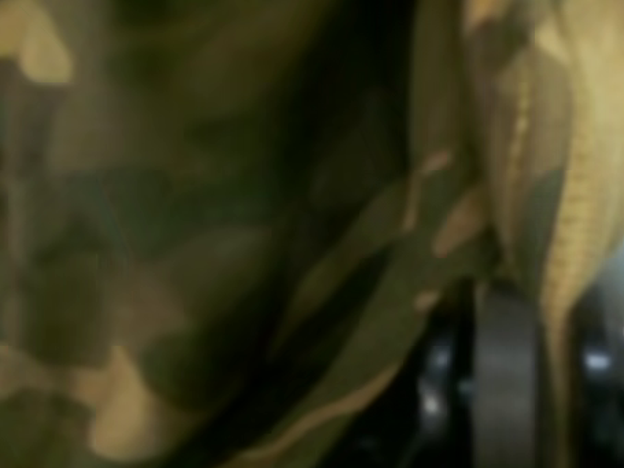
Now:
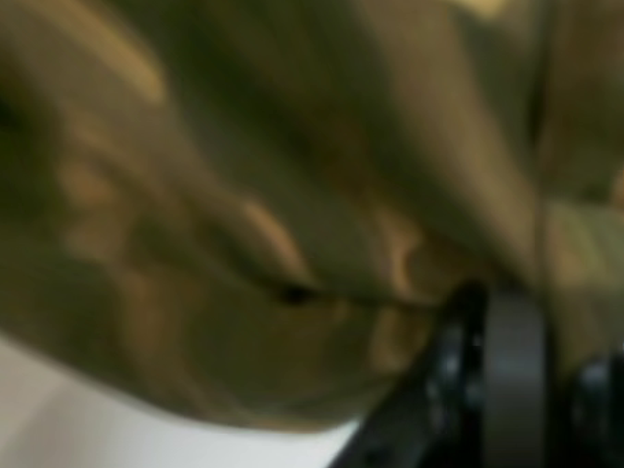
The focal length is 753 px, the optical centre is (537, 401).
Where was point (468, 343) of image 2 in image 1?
on the gripper
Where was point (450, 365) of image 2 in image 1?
on the gripper
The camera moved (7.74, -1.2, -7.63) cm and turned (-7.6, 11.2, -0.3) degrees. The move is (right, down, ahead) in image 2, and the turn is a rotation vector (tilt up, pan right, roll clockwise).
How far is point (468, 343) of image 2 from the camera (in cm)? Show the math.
Match in image 1: it moves with the camera, so can't triangulate
Estimated depth ≈ 10.2 cm
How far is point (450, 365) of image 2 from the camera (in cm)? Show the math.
Match in image 1: it moves with the camera, so can't triangulate
Estimated depth ≈ 9.7 cm
